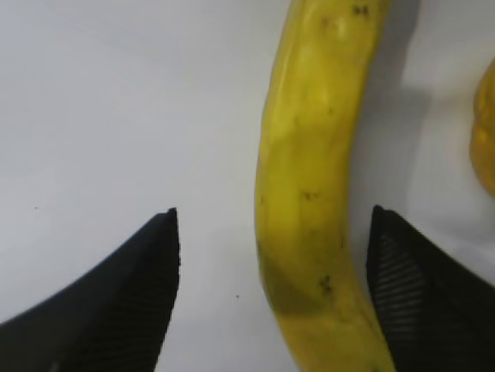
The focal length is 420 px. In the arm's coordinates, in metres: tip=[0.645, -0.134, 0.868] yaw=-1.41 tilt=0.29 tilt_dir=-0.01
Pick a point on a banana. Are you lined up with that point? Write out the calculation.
Banana: pixel (327, 320)
Spot straight below the gripper: (268, 220)
Error right in the image ≈ 0.019 m
Error up in the image ≈ -0.034 m
Image right, in the arm's axes = (cos(yaw), sin(yaw)) = (cos(-1.41), sin(-1.41)) = (0.160, -0.987)
Image up, in the arm's axes = (-sin(yaw), cos(yaw)) = (0.987, 0.160)
Move = error right × image right + error up × image up = 0.019 × (0.160, -0.987) + (-0.034) × (0.987, 0.160) = (-0.031, -0.024) m
New position = tip + move = (0.645, -0.134) + (-0.031, -0.024) = (0.614, -0.158) m
Length of the move = √((-0.031)² + (-0.024)²) = 0.039 m
Lined up (within 0.02 m)? 0.039 ≥ 0.02, so no
